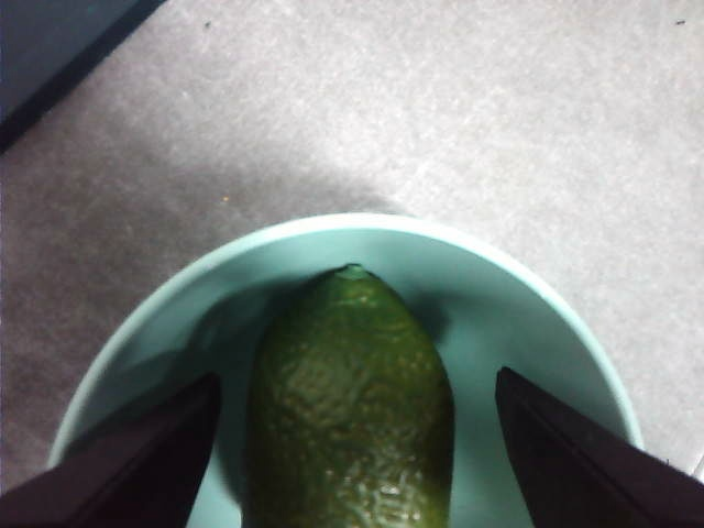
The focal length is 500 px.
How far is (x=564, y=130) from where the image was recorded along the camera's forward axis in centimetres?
18.3

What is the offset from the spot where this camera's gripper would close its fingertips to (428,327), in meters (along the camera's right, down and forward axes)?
(0.019, -0.011, 0.023)

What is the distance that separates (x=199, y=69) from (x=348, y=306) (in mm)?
98

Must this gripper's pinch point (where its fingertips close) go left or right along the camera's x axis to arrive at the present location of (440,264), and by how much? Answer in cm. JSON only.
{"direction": "right", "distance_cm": 1.8}

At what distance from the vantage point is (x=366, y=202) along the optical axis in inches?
6.49

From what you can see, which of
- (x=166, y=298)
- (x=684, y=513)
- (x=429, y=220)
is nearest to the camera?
(x=684, y=513)

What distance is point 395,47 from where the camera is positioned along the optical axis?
17.3 cm

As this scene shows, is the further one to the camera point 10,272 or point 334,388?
point 10,272

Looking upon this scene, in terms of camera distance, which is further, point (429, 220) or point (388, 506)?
point (429, 220)

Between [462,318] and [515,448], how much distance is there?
3.7 cm

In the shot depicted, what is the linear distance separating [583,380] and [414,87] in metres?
0.11

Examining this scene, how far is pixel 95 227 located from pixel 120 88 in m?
0.04

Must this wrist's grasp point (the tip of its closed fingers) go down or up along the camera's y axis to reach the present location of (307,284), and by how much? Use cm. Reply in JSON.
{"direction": "up", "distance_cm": 2.5}

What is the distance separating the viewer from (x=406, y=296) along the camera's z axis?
0.454ft

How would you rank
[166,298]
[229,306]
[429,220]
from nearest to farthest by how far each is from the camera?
[166,298] → [229,306] → [429,220]

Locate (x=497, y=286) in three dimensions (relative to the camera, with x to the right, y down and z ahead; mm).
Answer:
(31, 5, 114)

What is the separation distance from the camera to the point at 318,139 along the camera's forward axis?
16.4 cm

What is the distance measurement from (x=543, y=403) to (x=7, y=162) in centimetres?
15.7

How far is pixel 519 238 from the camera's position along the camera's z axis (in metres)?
0.17

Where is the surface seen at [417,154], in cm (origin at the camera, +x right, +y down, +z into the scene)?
(1.9, -3.8, 17.0)

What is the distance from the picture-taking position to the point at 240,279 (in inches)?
4.25

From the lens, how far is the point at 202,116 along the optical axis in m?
0.16

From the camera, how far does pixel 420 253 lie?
114 millimetres

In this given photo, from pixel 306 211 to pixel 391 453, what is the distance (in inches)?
3.34

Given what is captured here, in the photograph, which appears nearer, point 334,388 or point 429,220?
point 334,388

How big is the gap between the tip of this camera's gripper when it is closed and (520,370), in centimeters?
4.1

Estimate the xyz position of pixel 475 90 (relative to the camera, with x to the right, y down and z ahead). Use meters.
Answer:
(0.041, -0.062, 0.177)
